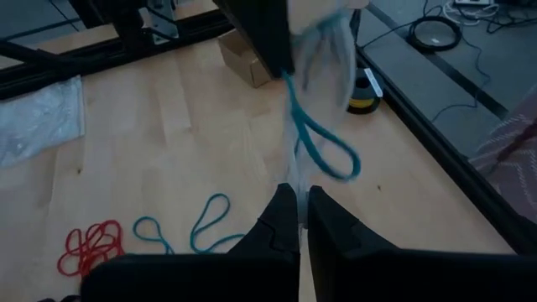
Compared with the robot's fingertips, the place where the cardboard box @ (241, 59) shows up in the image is higher.
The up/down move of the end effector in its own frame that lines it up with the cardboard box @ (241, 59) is 4.1 centimeters up.
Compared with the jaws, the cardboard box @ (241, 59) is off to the left.
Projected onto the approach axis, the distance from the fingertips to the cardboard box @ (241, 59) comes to 37.7 centimeters.
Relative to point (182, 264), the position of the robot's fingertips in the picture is higher.
